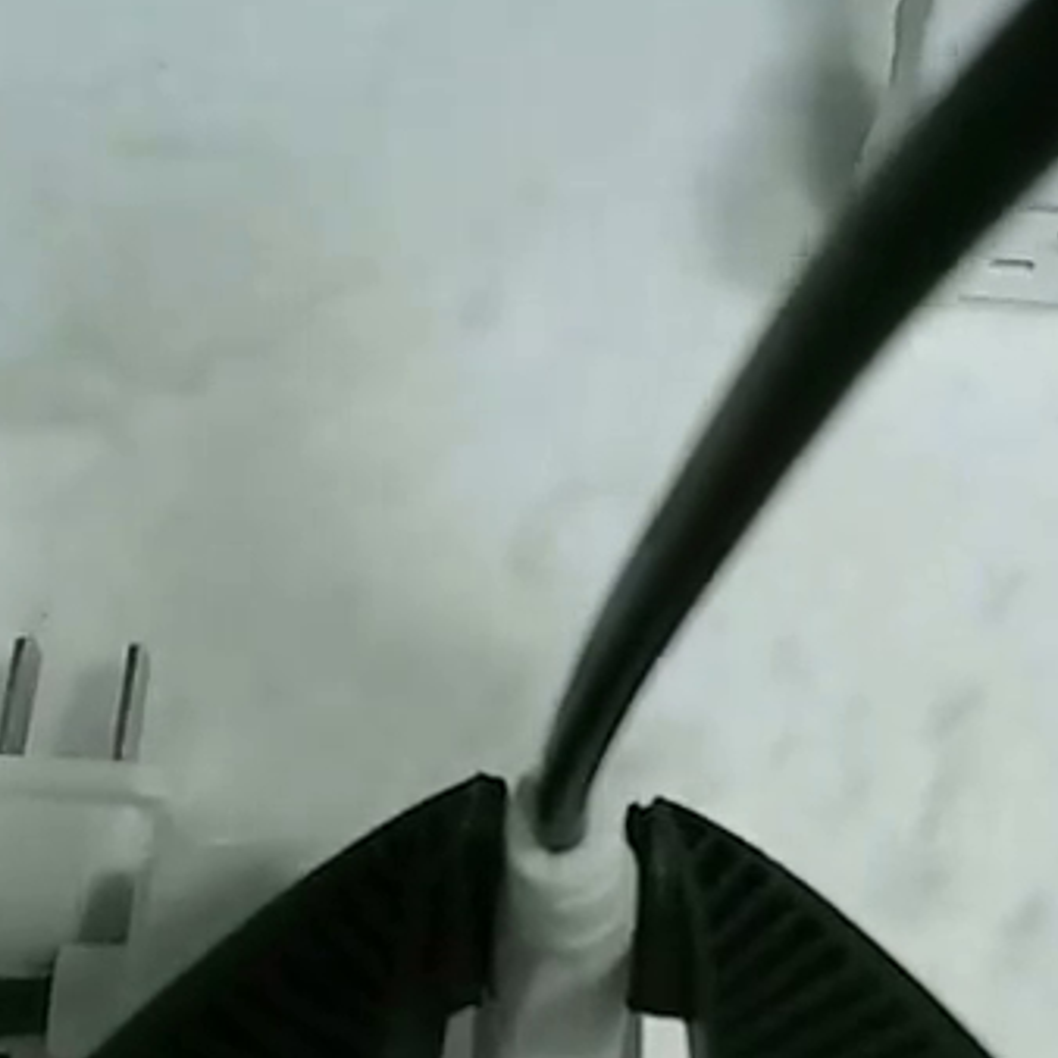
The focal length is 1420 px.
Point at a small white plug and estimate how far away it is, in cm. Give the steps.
Position in the image: (555, 1025)
Edges: (496, 943), (630, 943)
Span in the image = 630 - 496 = 134 px
Physical span: about 1.2 cm
Distance from the camera = focal length * physical span / span in the image = 1420 * 1.2 / 134 = 12.7 cm
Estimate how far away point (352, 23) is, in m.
0.22
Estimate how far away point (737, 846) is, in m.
0.13
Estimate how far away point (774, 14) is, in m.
0.22
